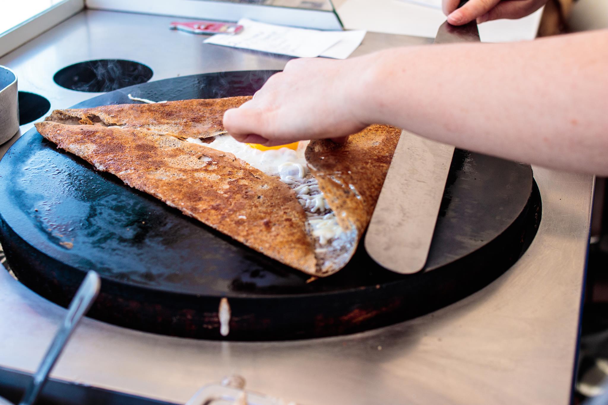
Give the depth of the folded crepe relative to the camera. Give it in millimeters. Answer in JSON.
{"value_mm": 515}
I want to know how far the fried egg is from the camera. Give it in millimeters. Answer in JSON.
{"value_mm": 564}
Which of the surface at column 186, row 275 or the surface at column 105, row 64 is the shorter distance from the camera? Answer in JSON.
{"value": "surface at column 186, row 275"}
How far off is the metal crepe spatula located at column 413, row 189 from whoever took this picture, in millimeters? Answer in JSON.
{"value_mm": 474}
